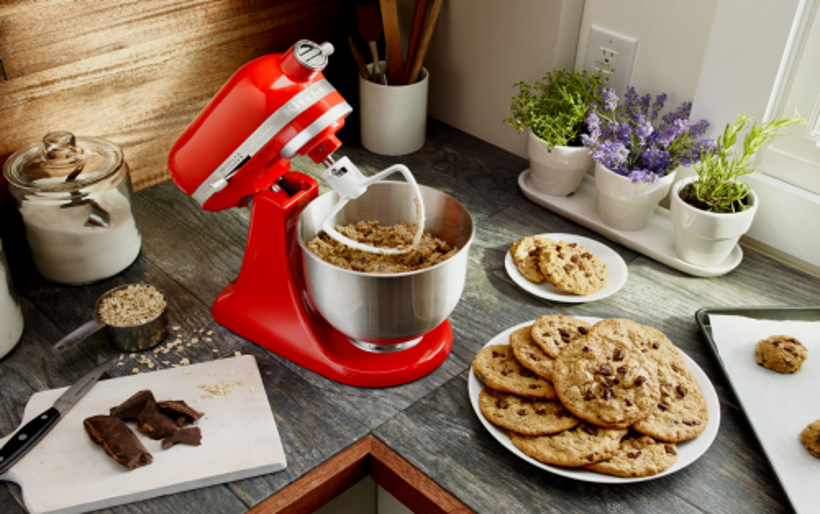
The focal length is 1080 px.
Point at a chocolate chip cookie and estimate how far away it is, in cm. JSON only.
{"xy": [571, 445], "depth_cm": 107.4}
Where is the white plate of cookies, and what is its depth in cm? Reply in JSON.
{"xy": [594, 399], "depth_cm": 108.8}
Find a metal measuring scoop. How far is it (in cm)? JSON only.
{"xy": [120, 334], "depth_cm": 122.1}
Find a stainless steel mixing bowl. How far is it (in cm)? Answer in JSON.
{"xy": [387, 293], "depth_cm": 111.0}
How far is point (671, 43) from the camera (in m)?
1.427
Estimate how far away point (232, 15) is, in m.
1.540
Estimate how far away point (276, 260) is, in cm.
122.9
